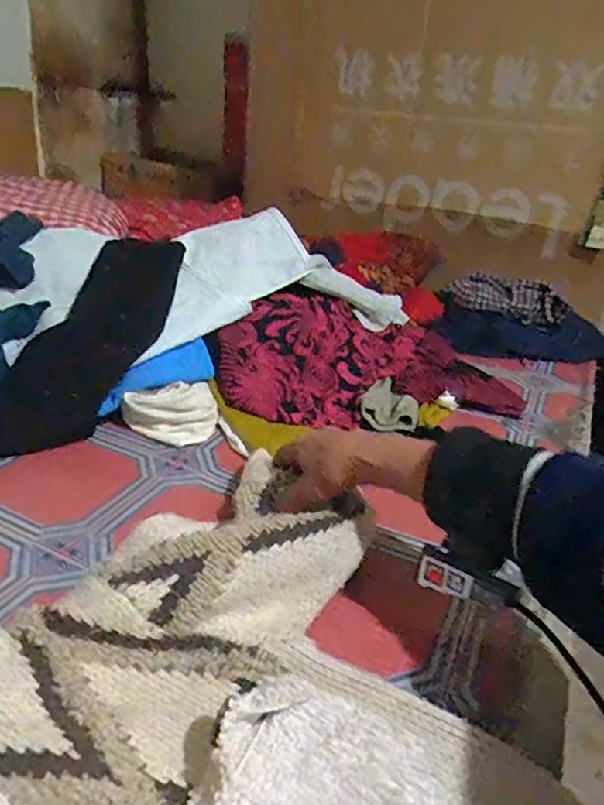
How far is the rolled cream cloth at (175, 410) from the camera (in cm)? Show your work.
Opposite edges: (124, 422), (217, 404)
Real span ≈ 11.3 cm
Span in the image = √((217 - 124)² + (422 - 404)²) = 95 px
Focal length ≈ 570 px
Depth = focal length × real span / span in the image = 570 × 11.3 / 95 = 67.8 cm
